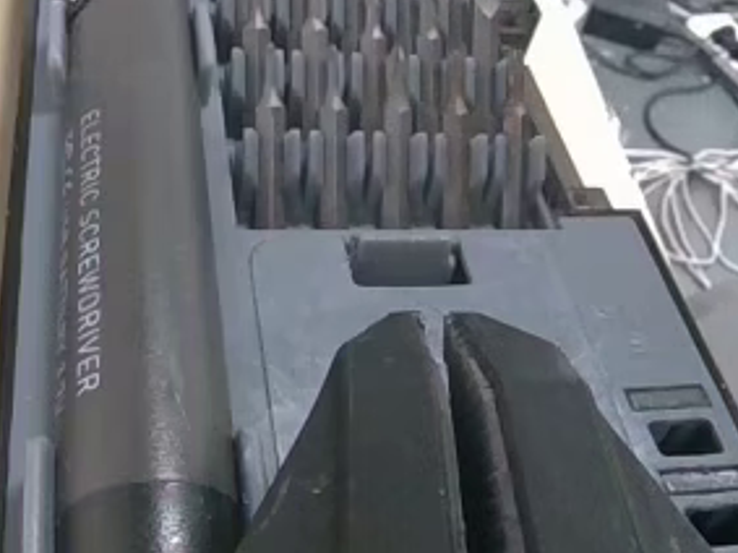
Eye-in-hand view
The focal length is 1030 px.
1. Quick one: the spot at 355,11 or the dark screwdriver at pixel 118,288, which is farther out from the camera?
spot at 355,11
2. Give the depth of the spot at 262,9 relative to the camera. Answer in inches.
5.8
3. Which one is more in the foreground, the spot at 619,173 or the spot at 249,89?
spot at 249,89
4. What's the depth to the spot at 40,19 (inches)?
5.5
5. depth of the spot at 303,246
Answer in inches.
4.8
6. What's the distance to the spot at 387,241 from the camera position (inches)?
4.8
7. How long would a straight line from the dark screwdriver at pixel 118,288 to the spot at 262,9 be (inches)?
2.3
